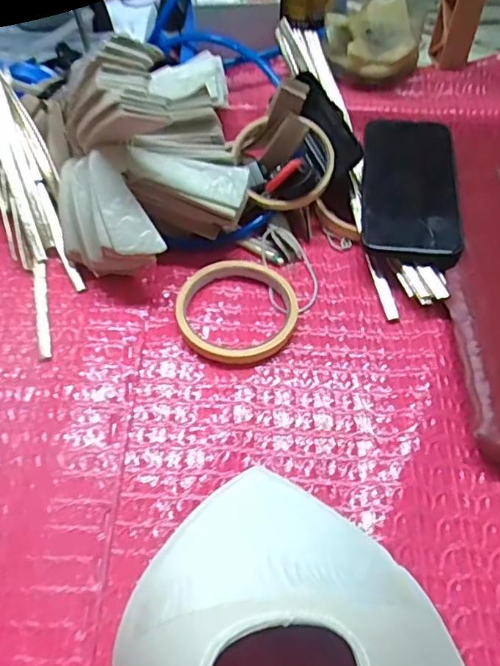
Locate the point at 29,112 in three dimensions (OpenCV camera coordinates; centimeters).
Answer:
(-19.4, -19.4, 48.5)

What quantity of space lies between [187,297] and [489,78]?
15.63 inches

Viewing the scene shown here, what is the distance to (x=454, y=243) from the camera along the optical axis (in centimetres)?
43.4

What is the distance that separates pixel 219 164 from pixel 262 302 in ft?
0.38

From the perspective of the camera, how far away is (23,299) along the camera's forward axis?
0.43 m

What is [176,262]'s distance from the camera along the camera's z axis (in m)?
0.46

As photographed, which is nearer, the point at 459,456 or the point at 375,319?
the point at 459,456

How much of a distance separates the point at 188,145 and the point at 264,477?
0.850ft

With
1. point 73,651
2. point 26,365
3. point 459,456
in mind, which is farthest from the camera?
point 26,365

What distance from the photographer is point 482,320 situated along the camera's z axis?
1.316 ft

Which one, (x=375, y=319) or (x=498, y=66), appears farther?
(x=498, y=66)

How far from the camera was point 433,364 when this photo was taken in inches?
15.62

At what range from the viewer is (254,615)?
25.9 cm

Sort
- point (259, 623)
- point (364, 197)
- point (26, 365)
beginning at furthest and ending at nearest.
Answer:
point (364, 197) > point (26, 365) > point (259, 623)

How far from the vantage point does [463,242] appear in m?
0.44

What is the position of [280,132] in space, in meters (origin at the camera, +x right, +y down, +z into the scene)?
(0.026, -0.169, 0.471)

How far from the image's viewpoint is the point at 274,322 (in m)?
0.42

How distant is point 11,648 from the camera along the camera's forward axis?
28.5 centimetres

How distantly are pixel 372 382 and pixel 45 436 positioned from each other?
0.22m

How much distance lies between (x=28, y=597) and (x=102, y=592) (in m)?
0.04

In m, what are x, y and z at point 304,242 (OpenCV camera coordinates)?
(0.047, -0.078, 0.478)

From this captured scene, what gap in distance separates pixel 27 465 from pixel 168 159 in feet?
0.80

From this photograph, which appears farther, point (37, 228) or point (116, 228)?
point (37, 228)
